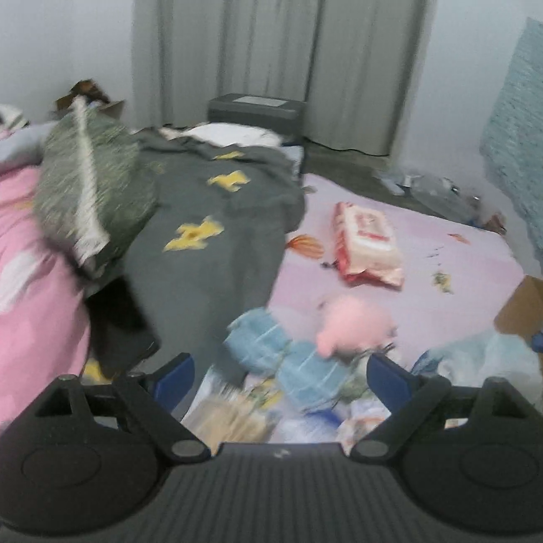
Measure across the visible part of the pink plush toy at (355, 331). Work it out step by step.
Actual size: about 7.1 cm
Edge pixels: (353, 355), (360, 297)
Apparent size = sqrt((360 - 353)^2 + (355 - 297)^2) = 58 px
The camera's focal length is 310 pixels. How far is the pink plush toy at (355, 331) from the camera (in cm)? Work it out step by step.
Depth = focal length * actual size / apparent size = 310 * 7.1 / 58 = 37.9 cm
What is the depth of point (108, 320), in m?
0.338
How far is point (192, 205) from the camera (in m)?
0.495
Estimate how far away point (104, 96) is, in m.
1.928
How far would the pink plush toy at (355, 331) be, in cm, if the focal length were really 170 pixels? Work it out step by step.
Depth = focal length * actual size / apparent size = 170 * 7.1 / 58 = 20.8 cm
